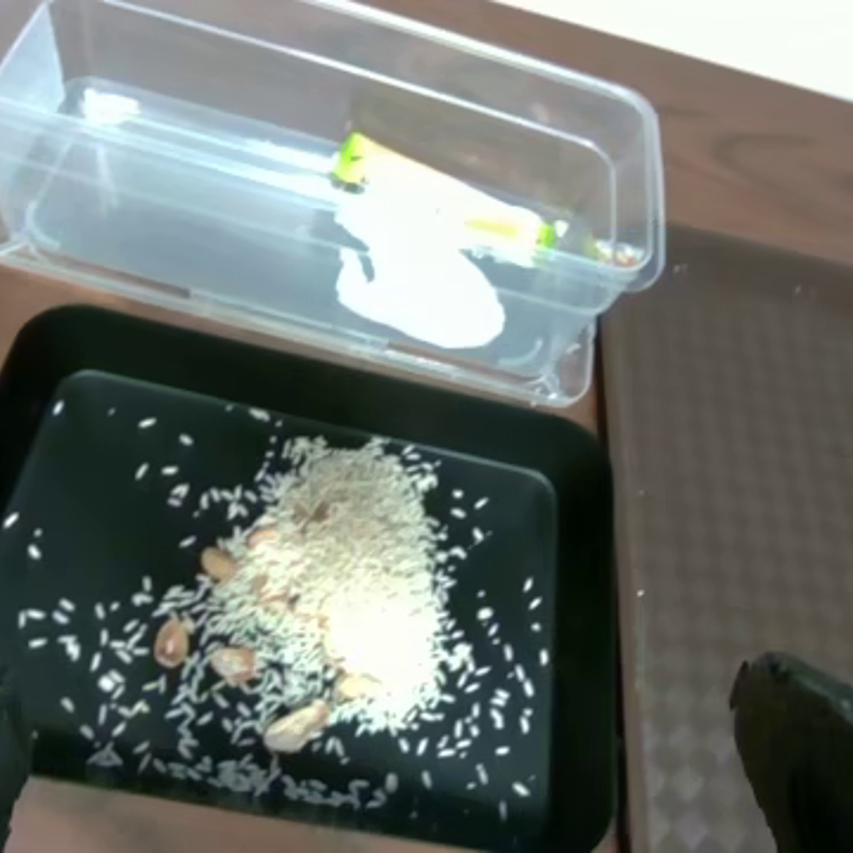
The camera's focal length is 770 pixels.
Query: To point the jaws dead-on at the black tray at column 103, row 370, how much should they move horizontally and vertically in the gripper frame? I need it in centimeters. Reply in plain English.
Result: The alignment correction needed for the black tray at column 103, row 370 in the gripper's own frame is 13.0 centimeters to the left and 6.5 centimeters down.
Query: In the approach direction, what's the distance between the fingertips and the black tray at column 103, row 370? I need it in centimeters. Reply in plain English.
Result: Along the tool axis, the black tray at column 103, row 370 sits beyond the tool tip by 27.1 centimeters.
